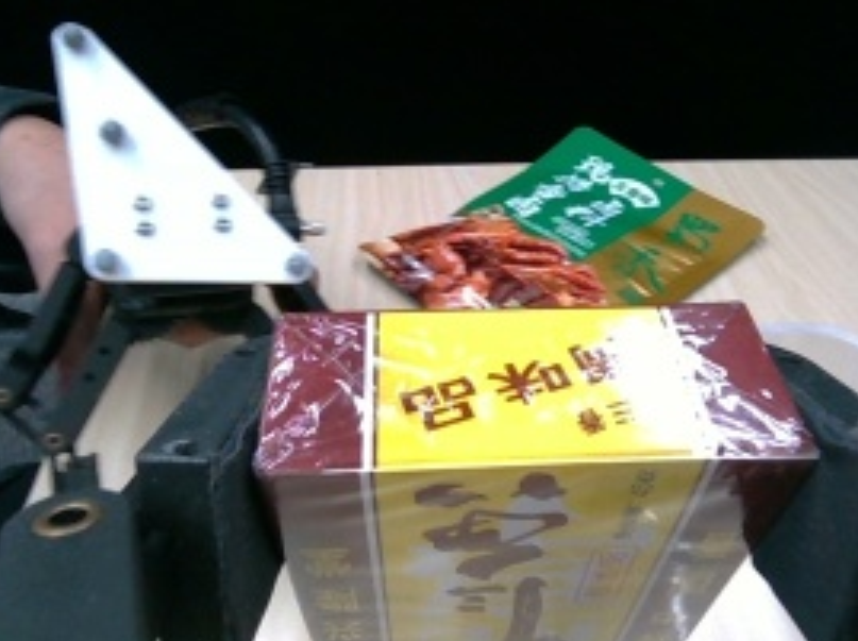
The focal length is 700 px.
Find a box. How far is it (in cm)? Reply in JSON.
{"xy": [537, 464], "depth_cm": 7.0}
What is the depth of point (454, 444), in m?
0.071
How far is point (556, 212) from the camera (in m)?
0.462
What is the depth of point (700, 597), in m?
0.093
